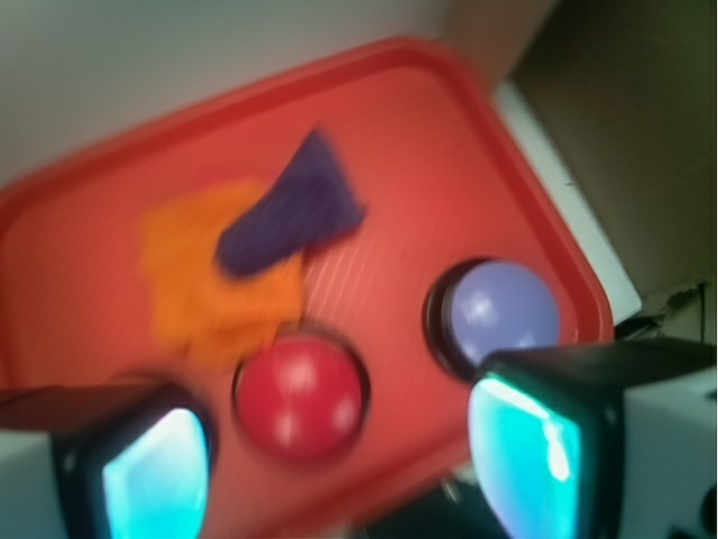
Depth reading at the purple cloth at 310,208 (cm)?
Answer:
24.5 centimetres.
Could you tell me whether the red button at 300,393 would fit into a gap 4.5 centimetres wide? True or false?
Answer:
False.
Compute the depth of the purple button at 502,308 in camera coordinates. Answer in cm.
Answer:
23.9 centimetres.
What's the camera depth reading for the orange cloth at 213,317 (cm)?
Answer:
23.5 centimetres.
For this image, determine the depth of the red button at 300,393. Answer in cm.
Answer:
22.1 centimetres.
